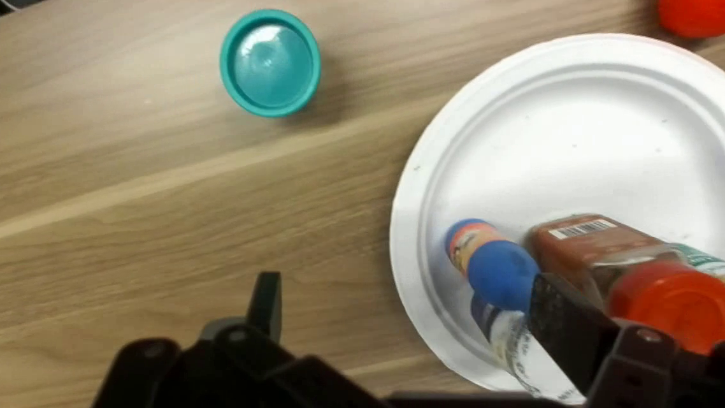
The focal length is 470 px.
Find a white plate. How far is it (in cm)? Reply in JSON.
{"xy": [581, 130], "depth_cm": 27.4}
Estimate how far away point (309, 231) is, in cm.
30.6
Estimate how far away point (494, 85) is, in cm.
25.5
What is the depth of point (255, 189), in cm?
30.3
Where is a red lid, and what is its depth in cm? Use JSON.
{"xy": [666, 296], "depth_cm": 17.6}
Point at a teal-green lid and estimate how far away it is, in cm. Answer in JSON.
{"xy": [270, 53], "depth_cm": 23.5}
